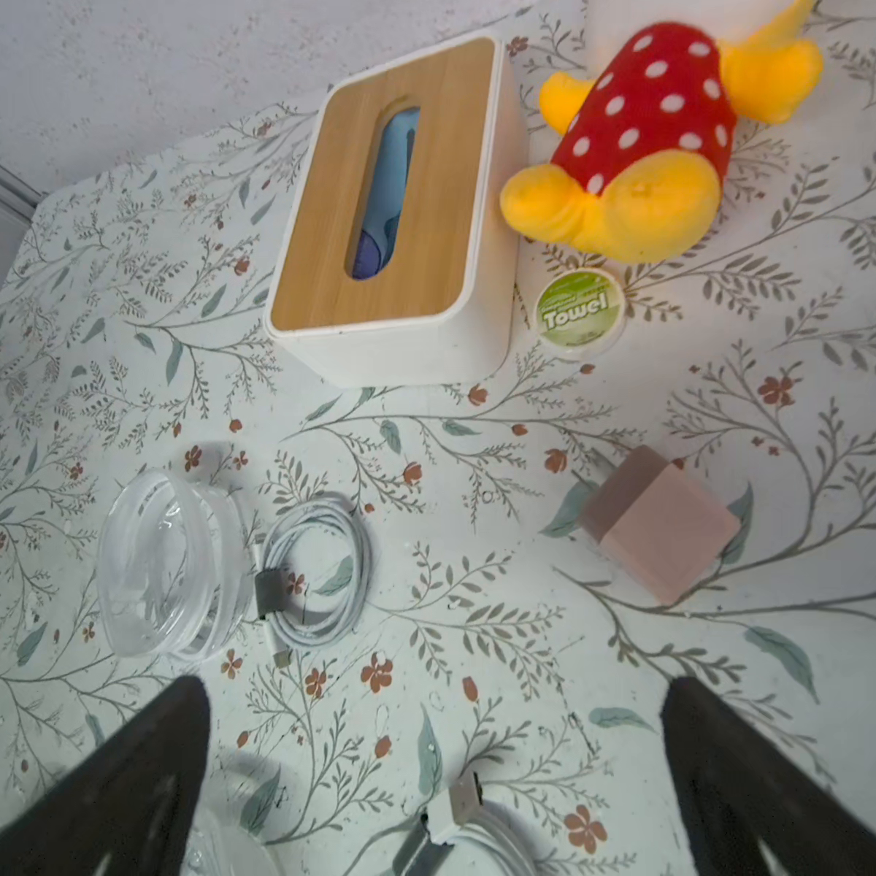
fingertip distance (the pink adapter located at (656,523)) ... 12.8 cm
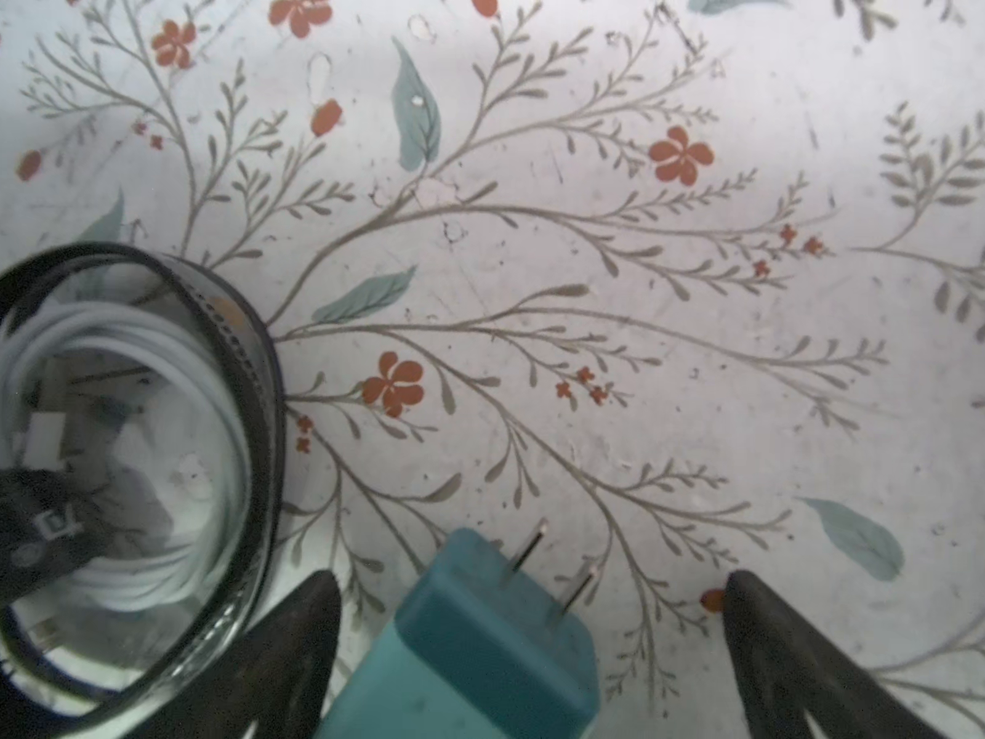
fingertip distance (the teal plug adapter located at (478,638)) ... 2.3 cm
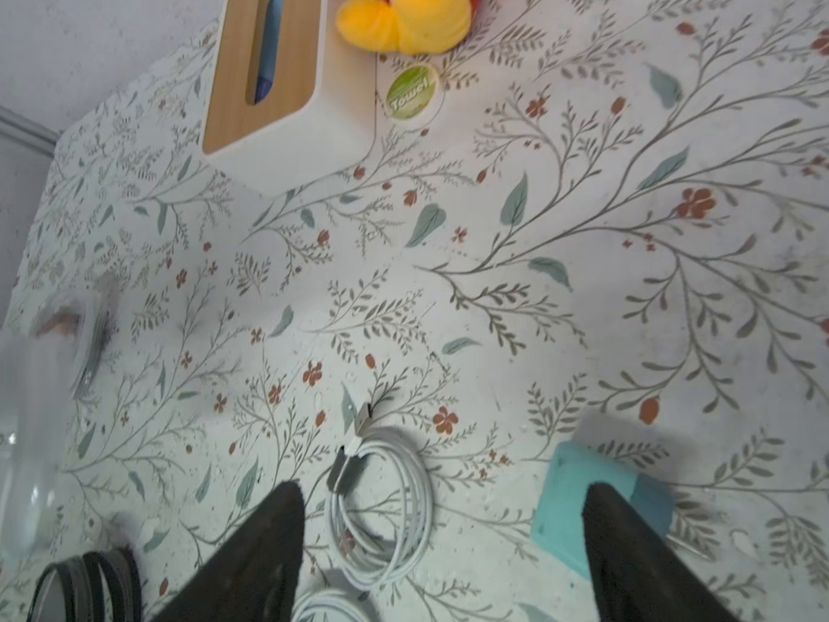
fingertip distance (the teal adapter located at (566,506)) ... 9.0 cm
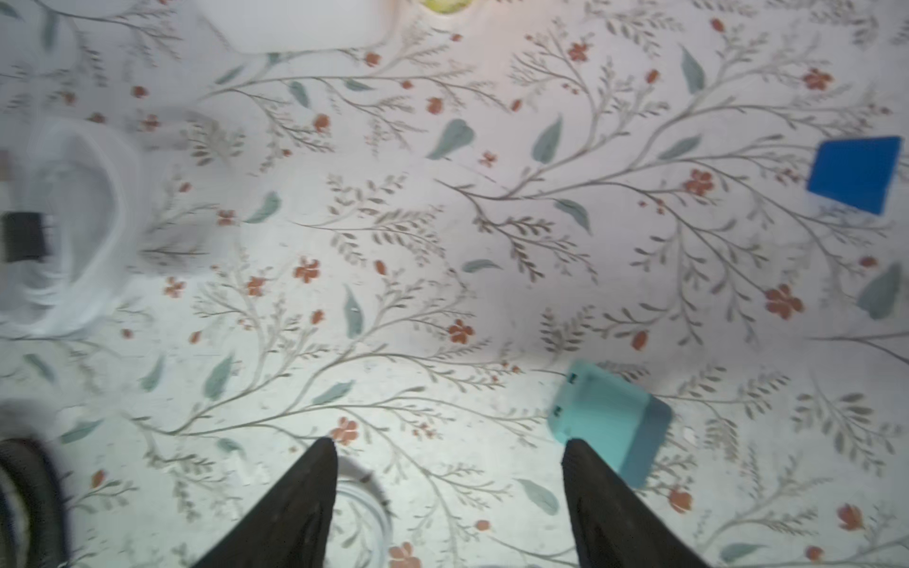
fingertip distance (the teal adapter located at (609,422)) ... 9.6 cm
